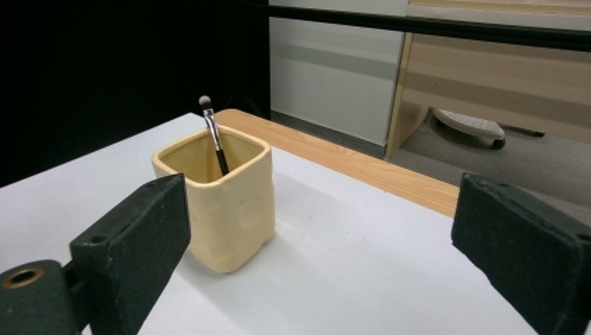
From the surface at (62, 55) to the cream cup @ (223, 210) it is 113.5 centimeters.
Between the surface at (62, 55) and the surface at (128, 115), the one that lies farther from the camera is the surface at (128, 115).
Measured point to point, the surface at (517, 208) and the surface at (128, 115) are 141.8 centimeters apart.
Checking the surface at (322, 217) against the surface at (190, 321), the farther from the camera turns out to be the surface at (322, 217).
